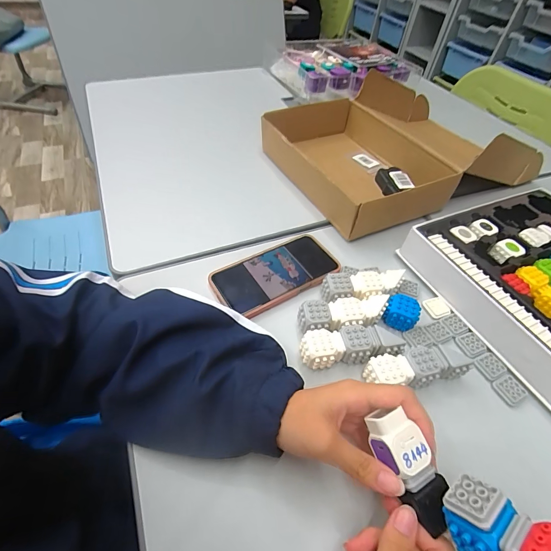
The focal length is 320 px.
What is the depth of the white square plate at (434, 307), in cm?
40.8
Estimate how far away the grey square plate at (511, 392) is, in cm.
34.5
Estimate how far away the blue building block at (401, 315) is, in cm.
37.9
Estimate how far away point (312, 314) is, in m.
0.350
